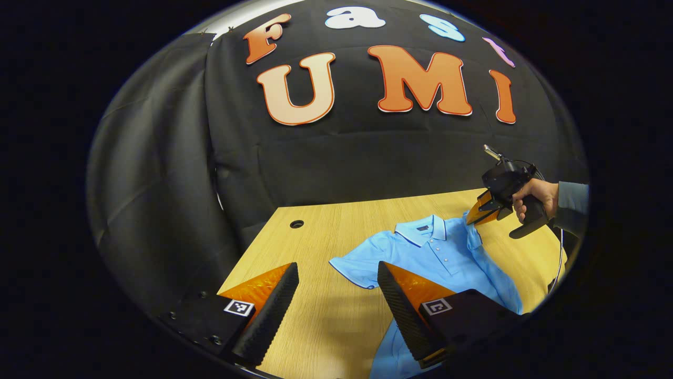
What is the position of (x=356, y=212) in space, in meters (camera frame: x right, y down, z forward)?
(0.084, 0.089, 0.667)

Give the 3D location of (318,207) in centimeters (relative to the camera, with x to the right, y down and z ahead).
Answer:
(-7.7, 7.1, 75.8)

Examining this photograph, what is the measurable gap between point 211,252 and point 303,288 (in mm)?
493

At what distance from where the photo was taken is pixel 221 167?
616 mm

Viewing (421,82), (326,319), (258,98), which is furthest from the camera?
(258,98)

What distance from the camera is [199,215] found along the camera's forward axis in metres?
0.505

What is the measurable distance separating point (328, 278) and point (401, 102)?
666 millimetres

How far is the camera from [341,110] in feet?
1.763

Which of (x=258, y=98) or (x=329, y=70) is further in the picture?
(x=258, y=98)

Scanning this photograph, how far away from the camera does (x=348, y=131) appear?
581mm

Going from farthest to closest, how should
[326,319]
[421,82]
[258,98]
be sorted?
[258,98] > [421,82] > [326,319]

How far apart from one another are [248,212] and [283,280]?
0.718 meters

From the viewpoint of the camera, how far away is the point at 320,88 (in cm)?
49.8

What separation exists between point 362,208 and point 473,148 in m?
0.595

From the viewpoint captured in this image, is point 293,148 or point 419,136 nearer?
point 419,136

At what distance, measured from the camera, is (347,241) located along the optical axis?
19.99 inches

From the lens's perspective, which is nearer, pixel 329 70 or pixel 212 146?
pixel 329 70

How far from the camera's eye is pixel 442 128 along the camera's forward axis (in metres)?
0.509

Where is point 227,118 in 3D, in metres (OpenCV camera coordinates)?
(-0.473, -0.373, 0.557)

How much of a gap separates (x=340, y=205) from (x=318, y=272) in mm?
401

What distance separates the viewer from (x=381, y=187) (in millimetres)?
694

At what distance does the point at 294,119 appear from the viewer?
0.575 meters

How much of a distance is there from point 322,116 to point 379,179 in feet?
1.197
